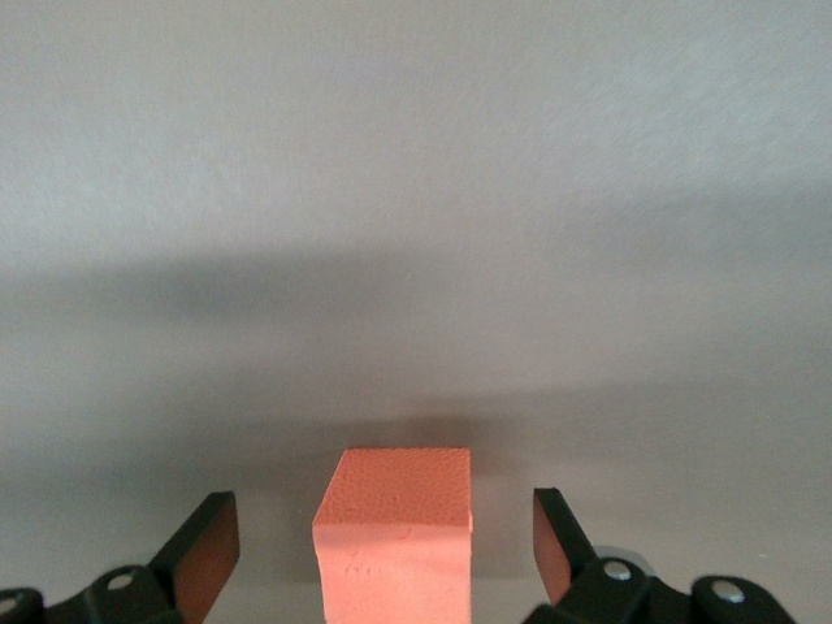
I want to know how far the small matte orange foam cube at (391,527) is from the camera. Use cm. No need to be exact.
17 cm, roughly.
